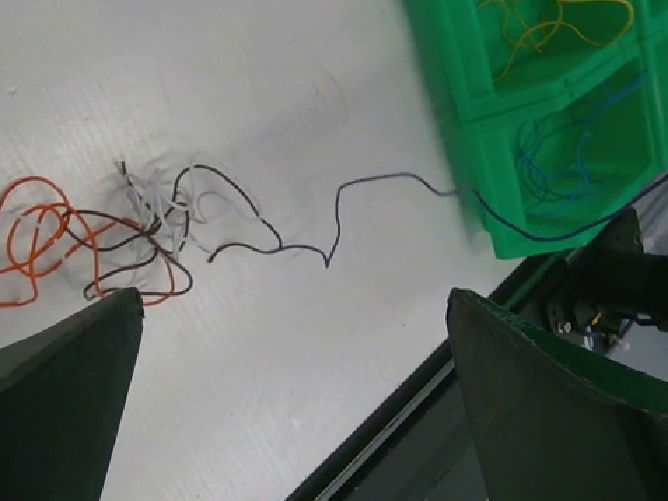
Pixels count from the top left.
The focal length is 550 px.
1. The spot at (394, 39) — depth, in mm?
404 mm
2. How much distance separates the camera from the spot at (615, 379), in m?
0.088 m
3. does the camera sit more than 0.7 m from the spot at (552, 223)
No
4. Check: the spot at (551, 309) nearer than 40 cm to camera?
No
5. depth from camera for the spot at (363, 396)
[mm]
418 mm
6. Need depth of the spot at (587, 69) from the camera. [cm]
42.2 cm
